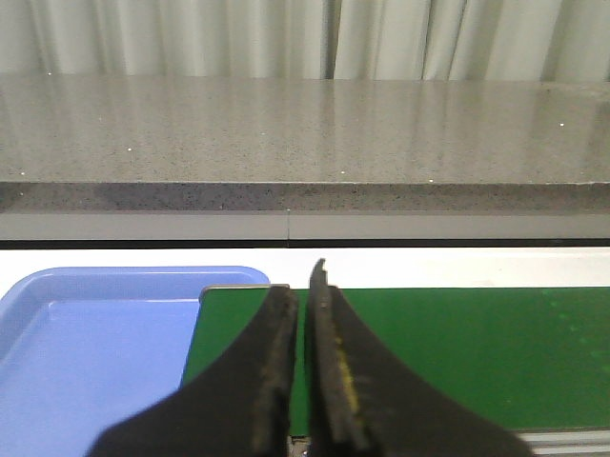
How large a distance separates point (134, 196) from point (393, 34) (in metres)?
0.741

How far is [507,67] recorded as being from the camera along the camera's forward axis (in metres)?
1.129

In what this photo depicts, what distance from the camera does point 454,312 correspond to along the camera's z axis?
15.60 inches

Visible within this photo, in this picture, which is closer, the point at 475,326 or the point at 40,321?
the point at 475,326

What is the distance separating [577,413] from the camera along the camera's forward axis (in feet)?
1.006

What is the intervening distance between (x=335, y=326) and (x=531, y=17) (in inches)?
46.89

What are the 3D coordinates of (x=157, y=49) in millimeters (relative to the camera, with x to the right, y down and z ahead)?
(-341, -363, 1085)

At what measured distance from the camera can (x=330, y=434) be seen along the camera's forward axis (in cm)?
7.1

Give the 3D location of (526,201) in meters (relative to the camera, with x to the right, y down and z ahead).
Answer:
(0.278, -0.007, 0.592)

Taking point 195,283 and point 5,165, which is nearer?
point 195,283

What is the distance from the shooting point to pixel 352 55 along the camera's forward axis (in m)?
1.094

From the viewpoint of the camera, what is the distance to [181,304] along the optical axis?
0.503m

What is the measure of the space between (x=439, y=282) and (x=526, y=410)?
24.9 cm

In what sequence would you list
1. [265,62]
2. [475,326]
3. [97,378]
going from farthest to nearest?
[265,62]
[97,378]
[475,326]

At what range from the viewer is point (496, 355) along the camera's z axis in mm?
353

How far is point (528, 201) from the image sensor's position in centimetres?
59.2

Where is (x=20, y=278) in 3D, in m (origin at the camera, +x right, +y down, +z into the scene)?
(-0.326, 0.081, 0.538)

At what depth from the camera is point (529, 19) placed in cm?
107.1

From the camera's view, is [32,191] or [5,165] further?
[5,165]

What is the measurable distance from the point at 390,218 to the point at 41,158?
46.4 cm

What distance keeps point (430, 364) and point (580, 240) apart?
1.325 feet

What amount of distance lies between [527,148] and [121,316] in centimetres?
59.4

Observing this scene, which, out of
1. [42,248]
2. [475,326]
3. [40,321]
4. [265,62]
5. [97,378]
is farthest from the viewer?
[265,62]
